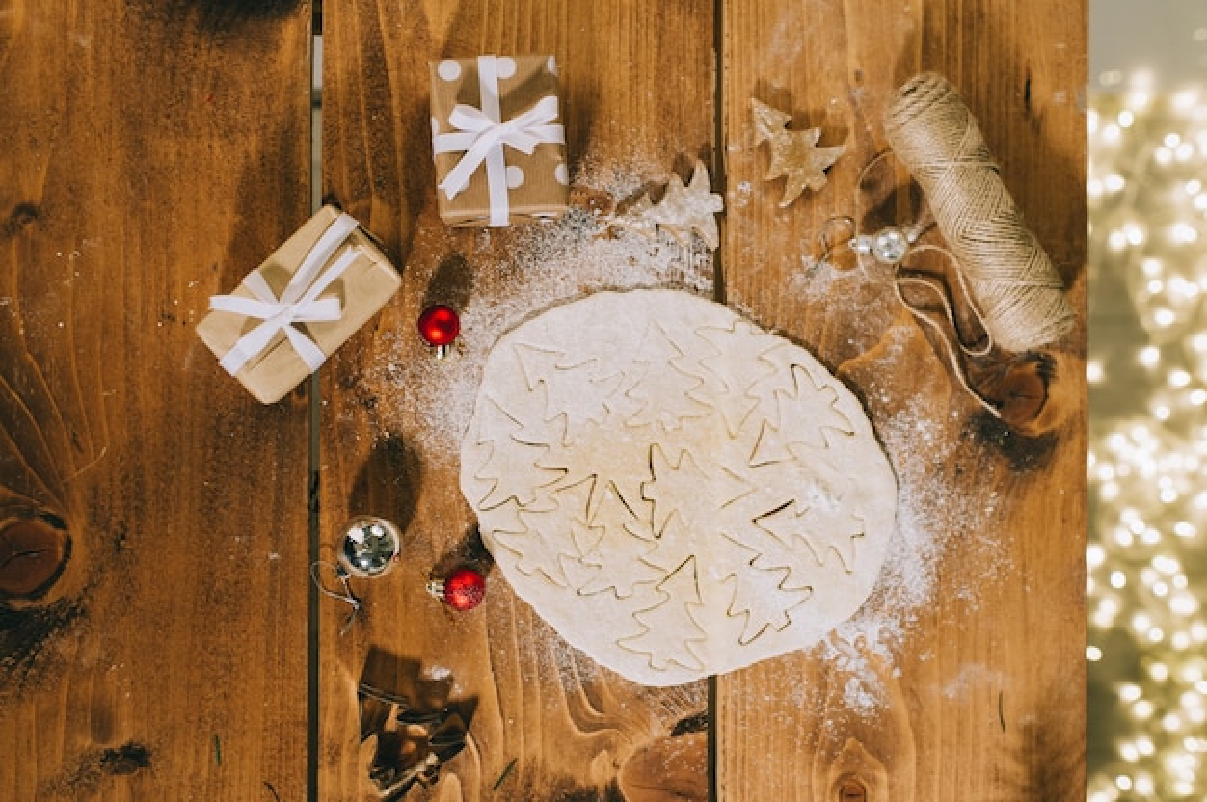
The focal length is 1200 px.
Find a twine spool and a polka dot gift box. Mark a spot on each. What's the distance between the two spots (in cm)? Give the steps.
Twine spool: pixel (978, 214), depth ≈ 74.9 cm
Polka dot gift box: pixel (498, 139), depth ≈ 75.2 cm
Gap in the image plane ≈ 30.3 cm
Depth gap = 75.2 − 74.9 = 0.3 cm
Total distance = √(gap in the image plane² + depth gap²) = √(30.3² + 0.3²) = 30.3 cm
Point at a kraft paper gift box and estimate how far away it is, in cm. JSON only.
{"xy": [299, 305], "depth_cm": 75.4}
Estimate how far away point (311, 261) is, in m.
0.760
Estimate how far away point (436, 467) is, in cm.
79.5
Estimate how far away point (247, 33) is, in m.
0.798
